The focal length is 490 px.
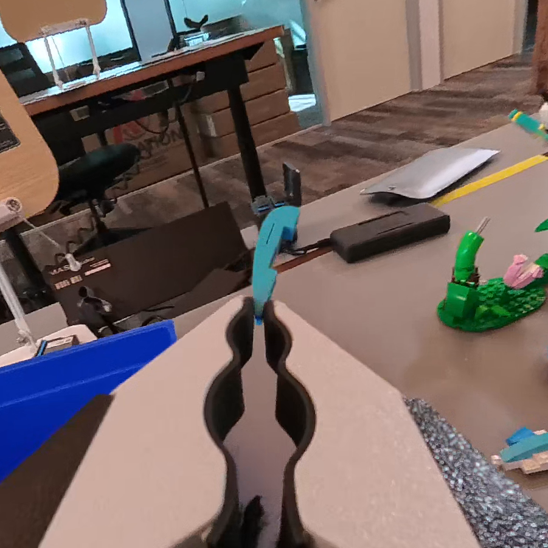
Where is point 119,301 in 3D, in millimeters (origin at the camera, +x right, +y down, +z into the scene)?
(-202, 44, 630)

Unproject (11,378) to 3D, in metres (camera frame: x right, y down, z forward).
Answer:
(-0.182, 0.075, 0.323)

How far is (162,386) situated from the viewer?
95 mm

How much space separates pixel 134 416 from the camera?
0.09 meters

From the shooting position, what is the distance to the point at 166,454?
7.8 centimetres

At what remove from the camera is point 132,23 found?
8.070 ft

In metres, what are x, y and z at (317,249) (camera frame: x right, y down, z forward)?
(0.052, -0.021, 0.630)

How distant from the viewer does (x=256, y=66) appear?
414.9 cm

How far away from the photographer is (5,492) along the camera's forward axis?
0.07 meters

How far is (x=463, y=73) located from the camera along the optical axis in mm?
4960

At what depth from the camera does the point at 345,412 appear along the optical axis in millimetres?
89

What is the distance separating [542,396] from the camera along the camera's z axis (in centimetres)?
33.5
